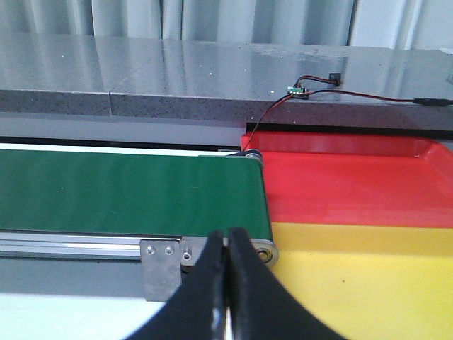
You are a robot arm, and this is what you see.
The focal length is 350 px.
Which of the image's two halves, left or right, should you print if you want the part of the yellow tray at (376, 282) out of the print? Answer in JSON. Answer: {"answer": "left"}
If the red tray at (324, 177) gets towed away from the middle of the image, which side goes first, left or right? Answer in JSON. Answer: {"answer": "right"}
